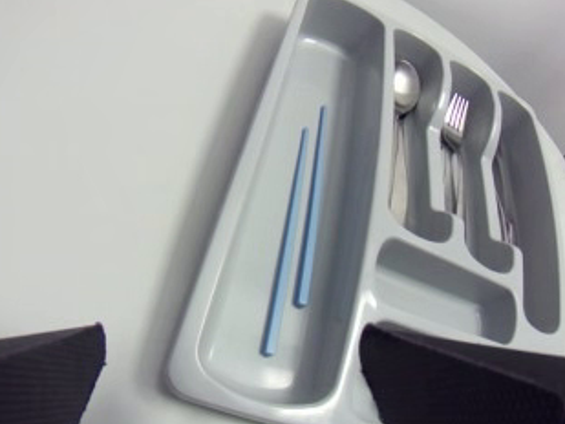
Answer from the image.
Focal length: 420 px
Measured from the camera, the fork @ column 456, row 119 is 39cm away.
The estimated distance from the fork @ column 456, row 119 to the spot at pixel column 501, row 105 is 7cm.
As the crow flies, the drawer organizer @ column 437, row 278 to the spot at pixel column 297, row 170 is 12cm.
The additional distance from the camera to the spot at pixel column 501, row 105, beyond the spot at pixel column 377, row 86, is 9cm.
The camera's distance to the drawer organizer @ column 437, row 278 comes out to 27cm.
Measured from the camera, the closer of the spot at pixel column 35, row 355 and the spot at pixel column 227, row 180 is the spot at pixel column 35, row 355.
